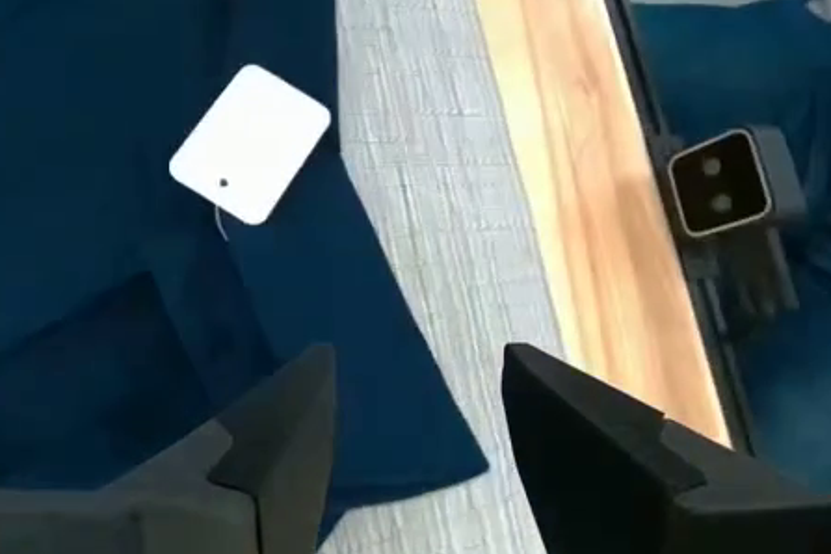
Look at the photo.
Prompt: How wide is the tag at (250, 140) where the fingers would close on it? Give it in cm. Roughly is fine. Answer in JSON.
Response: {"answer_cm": 4}

